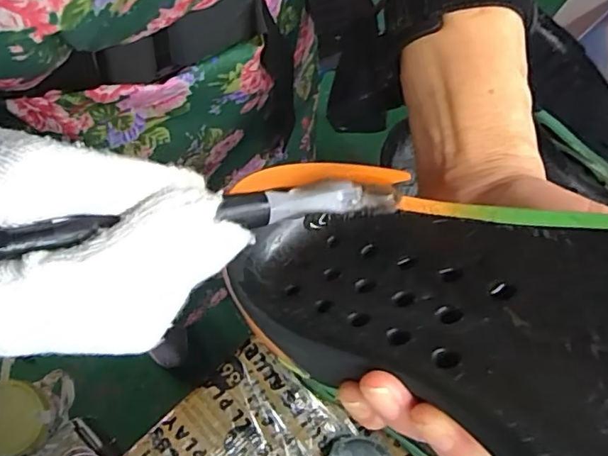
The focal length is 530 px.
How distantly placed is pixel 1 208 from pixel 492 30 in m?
0.232

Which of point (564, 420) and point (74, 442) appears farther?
point (74, 442)

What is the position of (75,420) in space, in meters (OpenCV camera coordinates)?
(-0.247, 0.208, 0.530)

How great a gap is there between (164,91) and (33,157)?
0.456ft

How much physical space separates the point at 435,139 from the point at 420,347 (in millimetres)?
118

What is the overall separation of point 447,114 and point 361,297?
0.336 feet

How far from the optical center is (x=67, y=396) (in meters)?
0.539

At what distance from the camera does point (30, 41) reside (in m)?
0.183

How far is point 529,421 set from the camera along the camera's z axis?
16.2 cm

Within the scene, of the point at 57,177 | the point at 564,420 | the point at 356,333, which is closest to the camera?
the point at 564,420

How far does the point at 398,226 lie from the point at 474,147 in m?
0.051

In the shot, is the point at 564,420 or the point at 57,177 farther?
the point at 57,177

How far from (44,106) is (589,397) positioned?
28.6 cm

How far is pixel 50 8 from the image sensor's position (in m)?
0.175

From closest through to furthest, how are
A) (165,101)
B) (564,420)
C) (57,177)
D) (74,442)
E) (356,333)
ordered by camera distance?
(564,420) → (57,177) → (356,333) → (165,101) → (74,442)

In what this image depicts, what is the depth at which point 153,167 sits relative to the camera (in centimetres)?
19.1

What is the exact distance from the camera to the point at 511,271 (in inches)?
8.02

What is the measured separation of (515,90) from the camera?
0.870 feet

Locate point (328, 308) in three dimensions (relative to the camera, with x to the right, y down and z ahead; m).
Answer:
(0.008, 0.034, 0.229)

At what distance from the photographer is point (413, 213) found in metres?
0.241

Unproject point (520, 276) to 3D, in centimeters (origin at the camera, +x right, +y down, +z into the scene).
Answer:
(7.2, 1.8, 20.1)

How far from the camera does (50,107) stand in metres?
0.288
